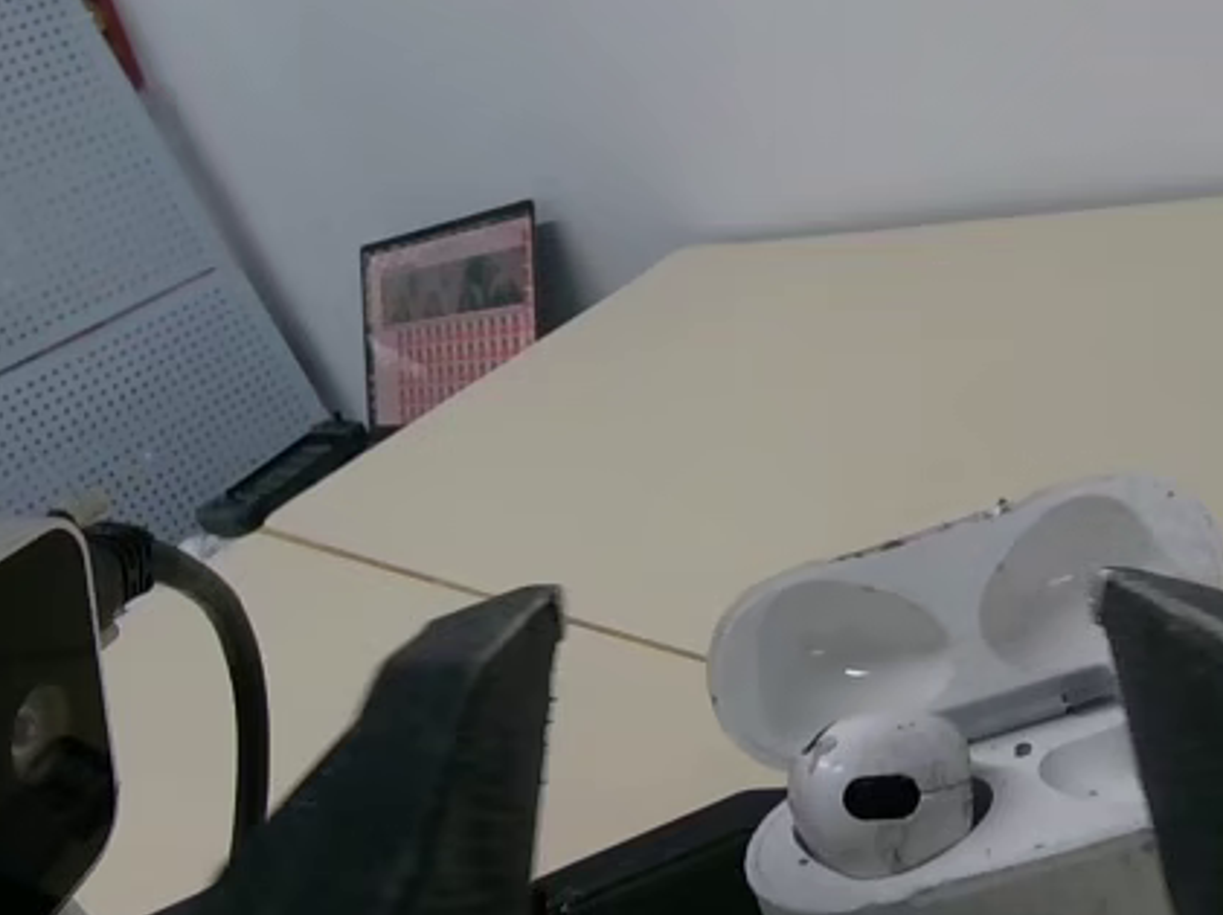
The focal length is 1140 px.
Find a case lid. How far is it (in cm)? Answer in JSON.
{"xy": [963, 617], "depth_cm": 10.7}
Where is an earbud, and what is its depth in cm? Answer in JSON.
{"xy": [881, 791], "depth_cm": 9.8}
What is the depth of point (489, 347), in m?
1.022
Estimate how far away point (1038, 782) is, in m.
0.099
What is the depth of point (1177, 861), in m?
0.081
